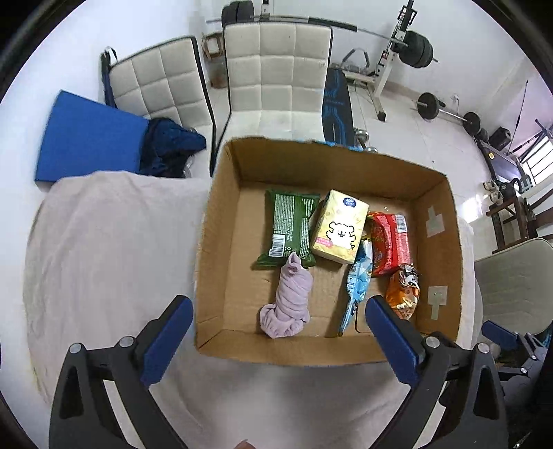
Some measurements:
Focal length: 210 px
Question: Planning a pinch grasp: is the yellow tissue pack narrower than the 3 centimetres finger gap?
a) No b) Yes
Answer: a

Question: Say the depth of the cardboard box.
a) 85.4 centimetres b) 145.8 centimetres c) 50.1 centimetres d) 29.3 centimetres
Answer: d

Question: Depth to the lilac towel, please.
a) 82.0 centimetres b) 25.2 centimetres c) 45.5 centimetres
Answer: b

